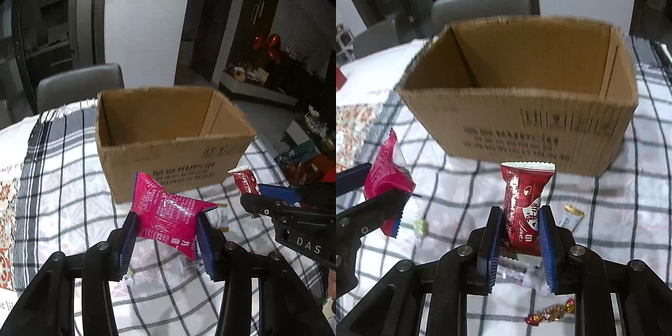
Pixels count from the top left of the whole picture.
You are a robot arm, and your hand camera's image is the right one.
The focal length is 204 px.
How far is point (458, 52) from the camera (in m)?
0.282
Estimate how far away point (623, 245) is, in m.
0.220
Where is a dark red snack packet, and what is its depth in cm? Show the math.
Position in the image: (524, 204)
Edge pixels: (526, 255), (528, 162)
Size in the image = sqrt((528 - 526)^2 + (255 - 162)^2) = 93 px
Physical size ≈ 5.8 cm
Depth = focal length * physical size / size in the image = 204 * 5.8 / 93 = 12.7 cm
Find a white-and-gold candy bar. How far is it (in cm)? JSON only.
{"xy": [570, 217], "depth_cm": 24.1}
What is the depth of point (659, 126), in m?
0.289
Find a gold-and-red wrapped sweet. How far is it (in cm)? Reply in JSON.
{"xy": [550, 314], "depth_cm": 18.0}
